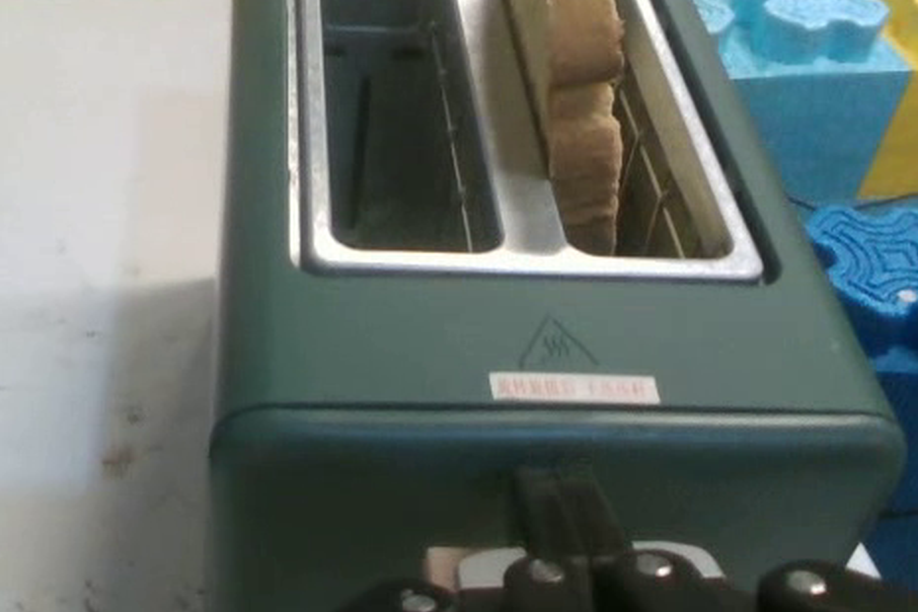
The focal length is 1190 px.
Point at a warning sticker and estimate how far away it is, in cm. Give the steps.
Position in the image: (534, 387)
Edge pixels: (490, 385), (657, 391)
Apparent span = sqrt((657 - 490)**2 + (391 - 385)**2) = 167 px
Actual span ~ 3.0 cm
Distance = focal length * actual span / apparent span = 1190 * 3.0 / 167 = 21.4 cm
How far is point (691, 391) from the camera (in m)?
0.211
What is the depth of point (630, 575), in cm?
14.2
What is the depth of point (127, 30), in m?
0.579
